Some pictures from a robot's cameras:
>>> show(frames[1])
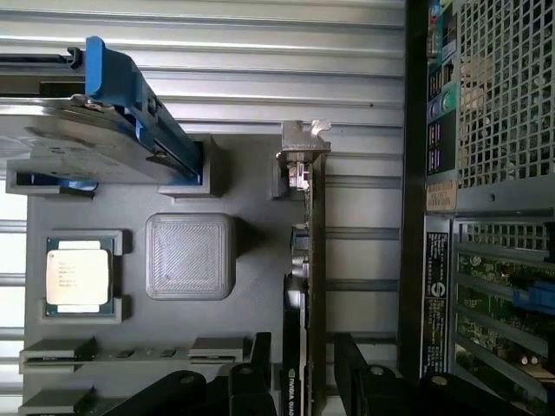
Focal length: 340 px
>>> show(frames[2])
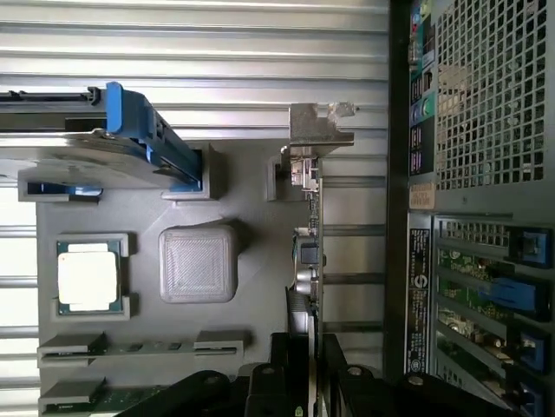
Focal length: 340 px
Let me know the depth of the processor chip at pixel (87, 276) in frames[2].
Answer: 25.1 cm
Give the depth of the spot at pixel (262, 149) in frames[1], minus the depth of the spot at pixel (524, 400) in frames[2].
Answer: 11.7 cm
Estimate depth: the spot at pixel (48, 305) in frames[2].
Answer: 26.3 cm
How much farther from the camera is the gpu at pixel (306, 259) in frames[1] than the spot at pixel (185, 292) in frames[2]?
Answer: 5.0 cm
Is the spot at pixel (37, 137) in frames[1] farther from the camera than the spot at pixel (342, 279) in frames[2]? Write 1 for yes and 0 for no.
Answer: 0
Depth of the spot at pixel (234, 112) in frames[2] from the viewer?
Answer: 27.6 cm
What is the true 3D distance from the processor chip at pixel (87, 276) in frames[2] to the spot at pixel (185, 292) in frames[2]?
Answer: 16.2 cm
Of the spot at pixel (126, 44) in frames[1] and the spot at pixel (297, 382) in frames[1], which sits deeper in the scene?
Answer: The spot at pixel (126, 44) in frames[1]
